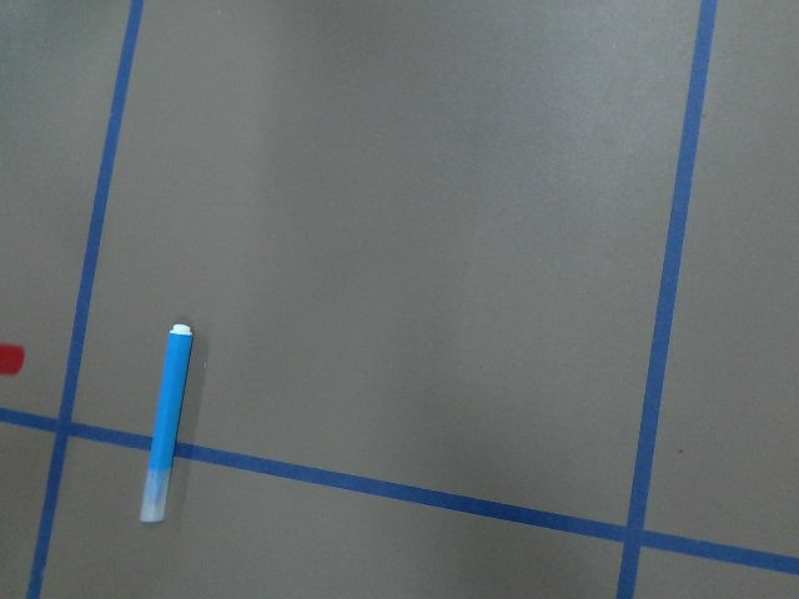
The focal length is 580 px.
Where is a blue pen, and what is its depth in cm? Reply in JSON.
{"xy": [179, 346], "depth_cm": 39.3}
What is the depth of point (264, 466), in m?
0.392
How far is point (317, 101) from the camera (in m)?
0.405
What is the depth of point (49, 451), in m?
0.412
